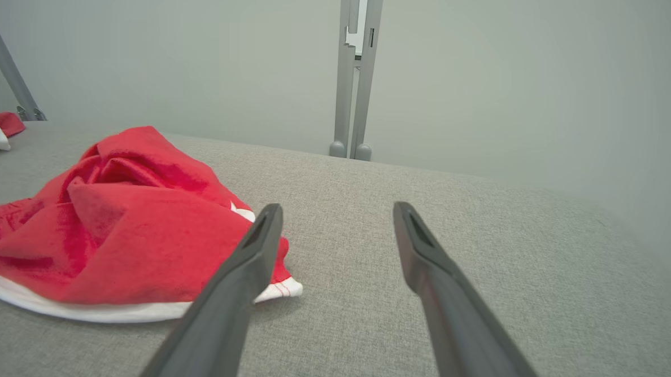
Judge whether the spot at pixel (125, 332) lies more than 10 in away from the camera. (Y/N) N
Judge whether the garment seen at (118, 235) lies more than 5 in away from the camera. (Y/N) Y
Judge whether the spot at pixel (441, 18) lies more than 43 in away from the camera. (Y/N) N
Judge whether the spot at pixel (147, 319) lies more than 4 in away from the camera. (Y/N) Y
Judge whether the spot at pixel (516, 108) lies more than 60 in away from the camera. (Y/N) N
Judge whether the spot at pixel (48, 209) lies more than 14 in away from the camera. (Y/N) N
